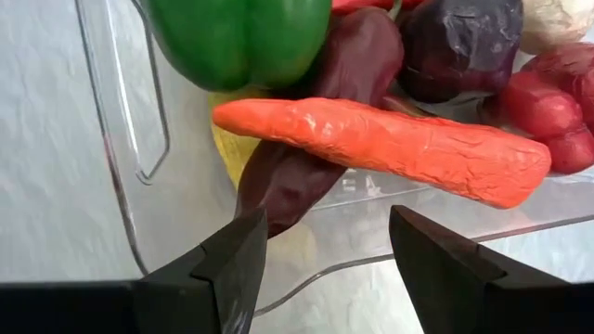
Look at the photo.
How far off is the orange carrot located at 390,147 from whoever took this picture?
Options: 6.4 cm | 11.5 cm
11.5 cm
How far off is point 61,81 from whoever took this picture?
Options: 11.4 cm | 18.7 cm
18.7 cm
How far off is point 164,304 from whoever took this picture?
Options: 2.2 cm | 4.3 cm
4.3 cm
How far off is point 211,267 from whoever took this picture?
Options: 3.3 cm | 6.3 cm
6.3 cm
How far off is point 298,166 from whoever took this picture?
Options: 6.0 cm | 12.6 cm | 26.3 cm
12.6 cm
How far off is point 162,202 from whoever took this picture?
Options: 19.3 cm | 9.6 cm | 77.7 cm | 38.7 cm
19.3 cm
